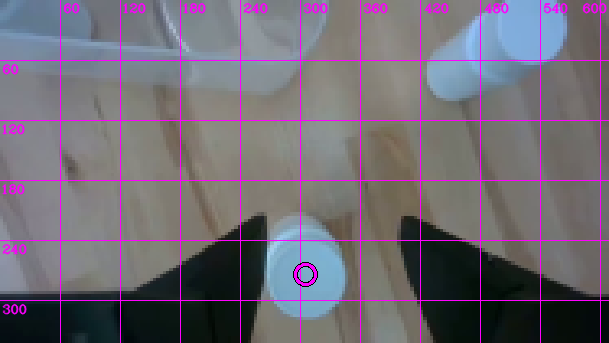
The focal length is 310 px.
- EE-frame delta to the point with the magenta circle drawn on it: Left by 11 mm; down by 45 mm; forward by 33 mm
